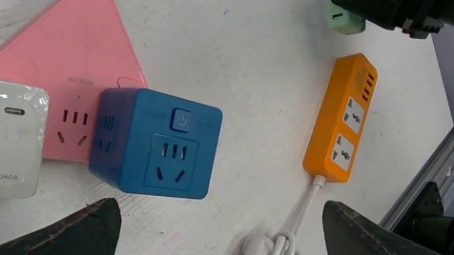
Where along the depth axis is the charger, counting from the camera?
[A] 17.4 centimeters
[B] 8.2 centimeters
A
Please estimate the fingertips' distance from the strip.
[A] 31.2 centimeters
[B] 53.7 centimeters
A
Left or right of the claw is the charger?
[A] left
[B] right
A
